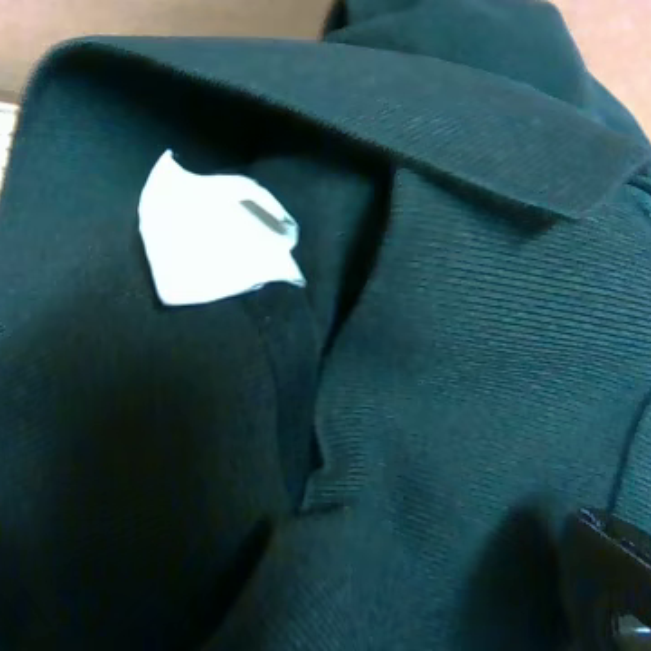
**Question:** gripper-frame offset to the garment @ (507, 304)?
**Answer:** right by 3.5 cm, up by 3.6 cm, forward by 1.3 cm

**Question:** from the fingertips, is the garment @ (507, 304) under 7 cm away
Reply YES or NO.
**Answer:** YES

